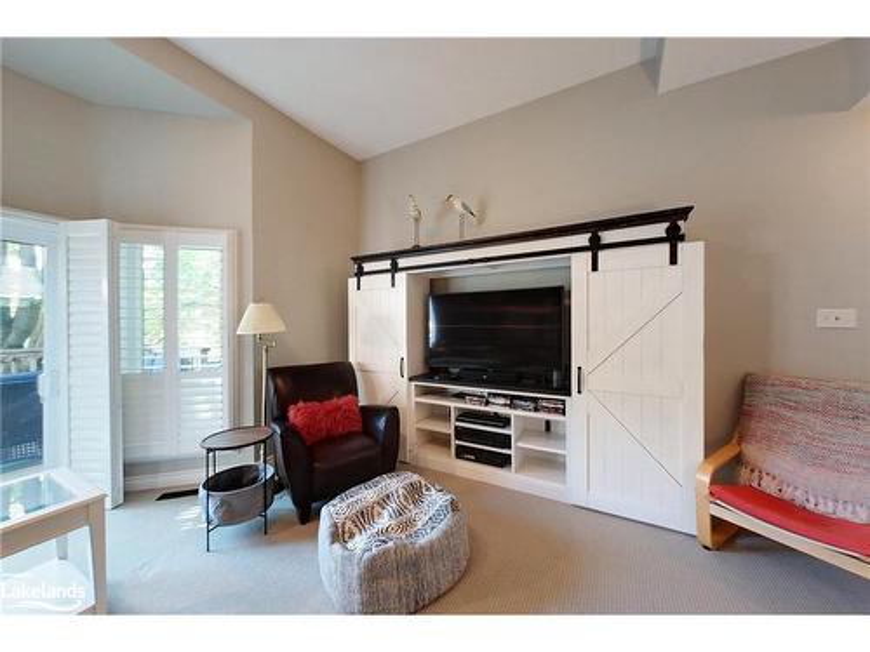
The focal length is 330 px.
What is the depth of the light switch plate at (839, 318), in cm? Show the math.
Edges: (816, 318), (857, 318)
True size ~ 24.3 cm
Size in pixels = 857 - 816 = 41 px
Depth = focal length * true size / size in pixels = 330 * 24.3 / 41 = 195.6 cm
